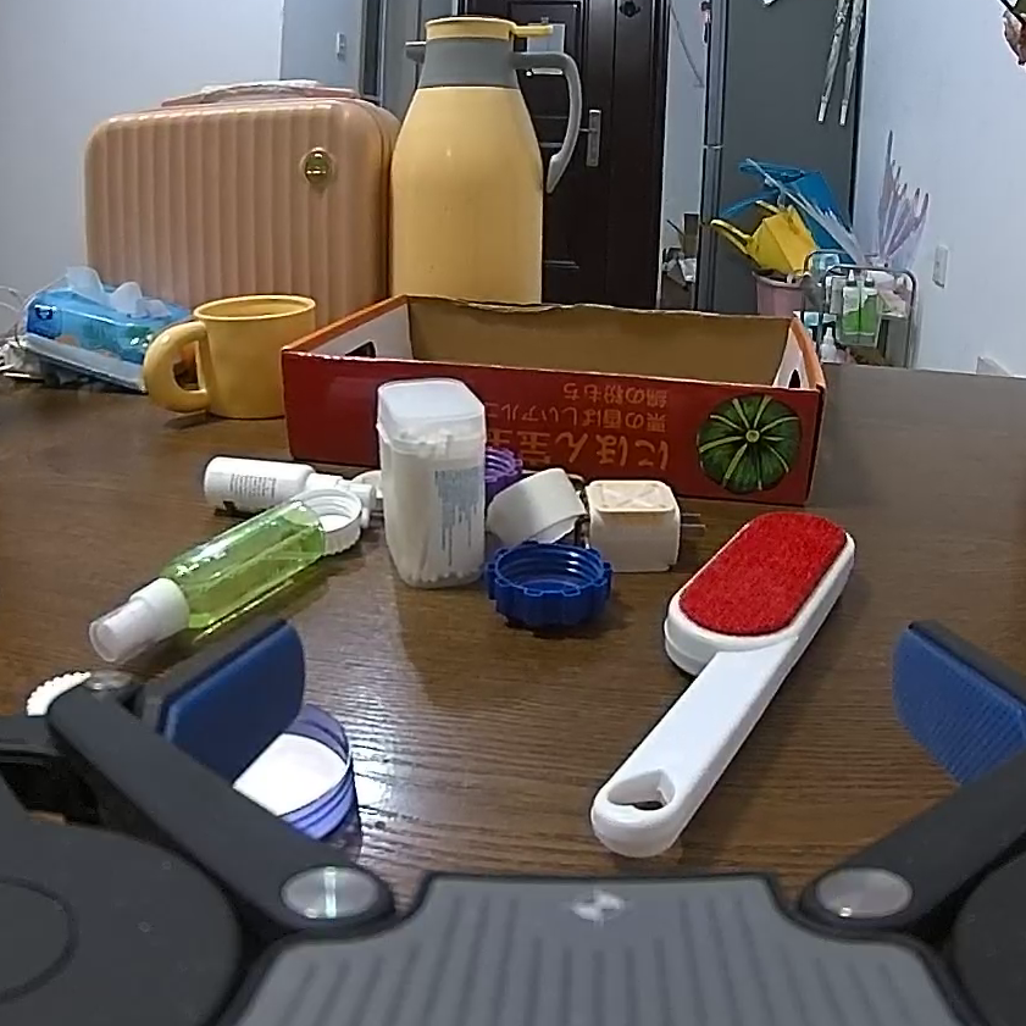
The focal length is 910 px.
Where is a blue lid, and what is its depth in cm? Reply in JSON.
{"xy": [541, 587], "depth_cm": 37.6}
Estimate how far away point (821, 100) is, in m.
3.08
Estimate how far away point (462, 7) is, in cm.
467.1
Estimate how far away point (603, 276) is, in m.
4.95
